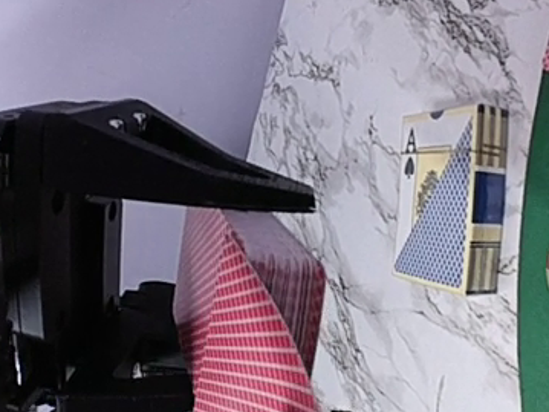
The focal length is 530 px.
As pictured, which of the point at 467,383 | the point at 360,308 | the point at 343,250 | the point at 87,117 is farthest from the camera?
the point at 343,250

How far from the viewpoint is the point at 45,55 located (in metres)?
0.552

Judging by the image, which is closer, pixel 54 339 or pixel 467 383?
pixel 54 339

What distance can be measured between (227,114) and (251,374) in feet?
1.828

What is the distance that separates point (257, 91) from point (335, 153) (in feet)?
0.864

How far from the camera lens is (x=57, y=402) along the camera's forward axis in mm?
154

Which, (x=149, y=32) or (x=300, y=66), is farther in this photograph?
(x=149, y=32)

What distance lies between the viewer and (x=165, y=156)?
142 millimetres

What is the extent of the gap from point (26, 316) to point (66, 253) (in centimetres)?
2.4

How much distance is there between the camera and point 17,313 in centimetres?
14.6

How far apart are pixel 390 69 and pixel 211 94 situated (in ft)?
1.091

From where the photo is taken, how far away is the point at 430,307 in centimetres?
28.7

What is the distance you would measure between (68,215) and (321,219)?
0.958ft

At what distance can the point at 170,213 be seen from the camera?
71.9 centimetres

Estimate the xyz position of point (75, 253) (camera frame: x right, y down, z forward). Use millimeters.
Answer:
(-68, 17, 173)

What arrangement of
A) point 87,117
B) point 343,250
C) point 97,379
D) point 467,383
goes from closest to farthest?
point 87,117 < point 97,379 < point 467,383 < point 343,250

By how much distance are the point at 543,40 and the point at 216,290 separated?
0.186m

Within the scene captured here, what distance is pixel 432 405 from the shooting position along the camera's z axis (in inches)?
10.91

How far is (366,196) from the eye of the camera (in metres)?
0.363

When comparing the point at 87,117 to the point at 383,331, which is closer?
the point at 87,117

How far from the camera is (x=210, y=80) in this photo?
2.042 ft

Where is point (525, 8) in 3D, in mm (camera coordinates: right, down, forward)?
(122, -95, 224)

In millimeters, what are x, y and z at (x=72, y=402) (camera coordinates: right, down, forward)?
(-65, 63, 154)
